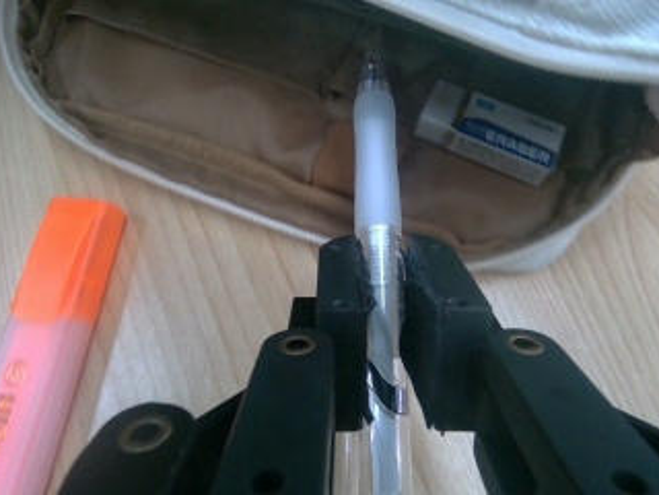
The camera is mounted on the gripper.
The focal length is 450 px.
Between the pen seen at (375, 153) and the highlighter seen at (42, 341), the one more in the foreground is the pen.
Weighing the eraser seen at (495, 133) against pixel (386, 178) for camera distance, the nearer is pixel (386, 178).
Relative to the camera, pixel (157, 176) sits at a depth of 6 inches.
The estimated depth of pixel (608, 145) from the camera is 5 inches.
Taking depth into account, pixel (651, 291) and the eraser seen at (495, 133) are 3 inches apart.
